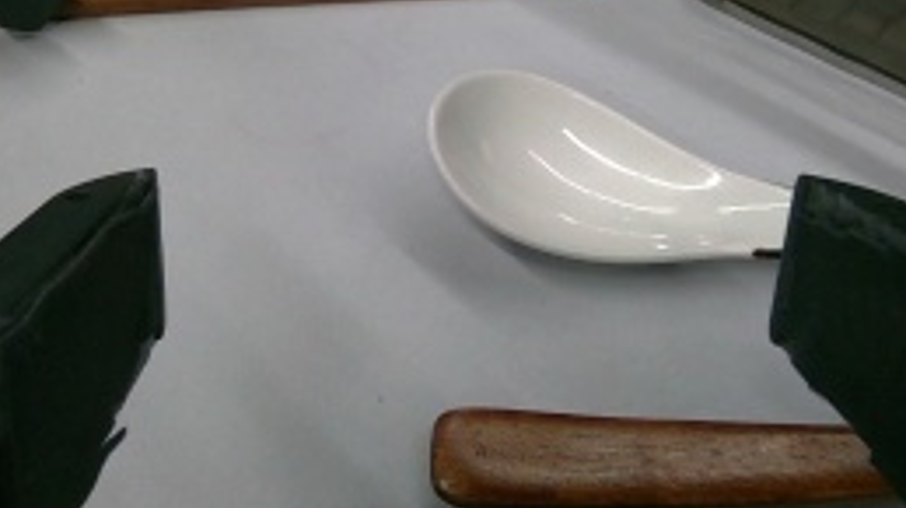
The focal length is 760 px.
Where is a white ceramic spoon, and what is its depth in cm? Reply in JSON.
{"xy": [557, 173], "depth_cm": 16.0}
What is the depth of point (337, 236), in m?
0.163
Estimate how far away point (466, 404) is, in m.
0.136
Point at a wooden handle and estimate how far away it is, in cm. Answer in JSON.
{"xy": [522, 460], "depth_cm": 12.4}
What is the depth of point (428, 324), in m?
0.148
